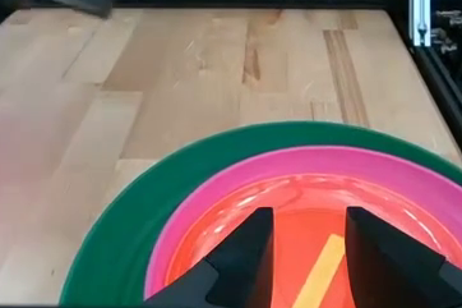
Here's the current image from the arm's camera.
(1) Moving the dark-green plate at pixel (x=133, y=242) which way, left or right, would make it less off-centre in the picture?
Solution: Right.
(2) Suppose the dark-green plate at pixel (x=133, y=242) gets nudged to the left in the picture; would it end up more centred?
Solution: No.
